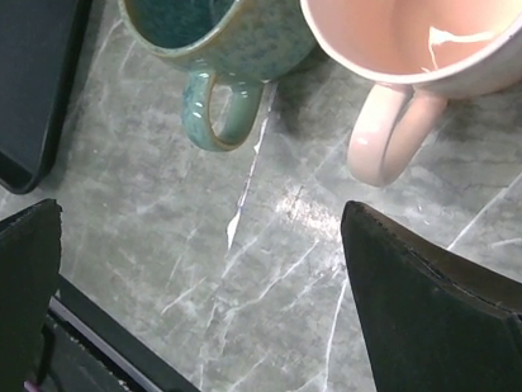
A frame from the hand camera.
> Estimate depth: the spot at pixel <267, 158>.
A) 30.8 cm
B) 140.2 cm
C) 299.0 cm
D) 65.7 cm
A
> Determine the distance from the spot at pixel <118, 162> to the spot at pixel <303, 180>.
A) 16.2 cm
B) 8.2 cm
A
> is the spot at pixel <497, 325> nearer to camera compared to the spot at pixel <118, 162>
A) Yes
B) No
A
> Out of the spot at pixel <366, 3> and the spot at pixel <407, 330>, which is closer in?
A) the spot at pixel <407, 330>
B) the spot at pixel <366, 3>
A
> Depth to the spot at pixel <392, 211>, please.
A) 58.7 cm
B) 26.9 cm
B
> Guess how far the spot at pixel <303, 180> is from the lens.
A) 29.5 cm
B) 61.5 cm
A
> What's the distance between the spot at pixel <497, 325> and the spot at pixel <366, 3>?
A) 65.8 cm
B) 18.9 cm
C) 43.4 cm
D) 28.6 cm
B
> Could you tell me how far apart the spot at pixel <267, 158> and the spot at pixel <392, 211> really are?
A) 17.3 cm
B) 8.1 cm
C) 3.8 cm
D) 1.8 cm
B
